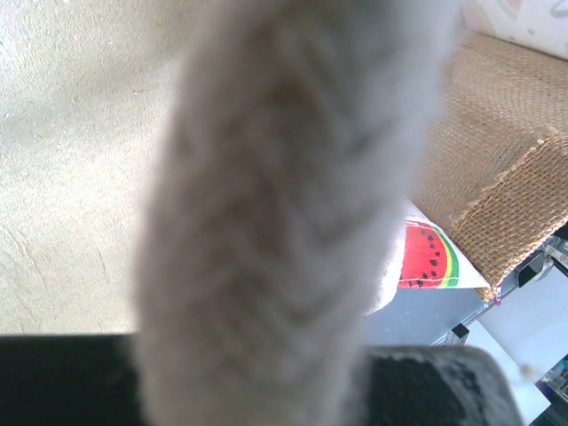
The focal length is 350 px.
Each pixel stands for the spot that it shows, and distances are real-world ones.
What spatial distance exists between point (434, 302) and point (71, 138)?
603 millimetres

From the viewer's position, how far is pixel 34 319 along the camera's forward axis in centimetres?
21.6

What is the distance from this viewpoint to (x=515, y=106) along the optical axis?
18.7 cm

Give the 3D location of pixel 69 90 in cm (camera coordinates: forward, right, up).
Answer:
(15.5, -9.9, 5.7)

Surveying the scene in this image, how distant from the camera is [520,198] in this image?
6.76 inches

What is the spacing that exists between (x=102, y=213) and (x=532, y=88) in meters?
0.252

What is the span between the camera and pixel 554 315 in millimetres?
2120

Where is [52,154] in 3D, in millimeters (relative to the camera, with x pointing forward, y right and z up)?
(167, -115, 30)

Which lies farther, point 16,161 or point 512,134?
point 512,134

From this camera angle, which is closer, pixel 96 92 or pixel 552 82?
pixel 96 92

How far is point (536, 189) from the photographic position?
0.169 m

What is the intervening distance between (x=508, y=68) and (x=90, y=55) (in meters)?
0.224

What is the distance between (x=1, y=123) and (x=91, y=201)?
0.055 meters

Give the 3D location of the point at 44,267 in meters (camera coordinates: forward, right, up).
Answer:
(0.199, -0.142, -0.030)

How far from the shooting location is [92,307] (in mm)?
234

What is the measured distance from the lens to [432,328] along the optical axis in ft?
2.330

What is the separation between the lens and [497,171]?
18.0 cm

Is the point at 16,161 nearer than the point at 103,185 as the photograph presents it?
Yes

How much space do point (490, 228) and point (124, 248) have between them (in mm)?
213

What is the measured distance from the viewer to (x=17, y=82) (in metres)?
0.144

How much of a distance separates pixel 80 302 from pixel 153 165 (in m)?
0.109
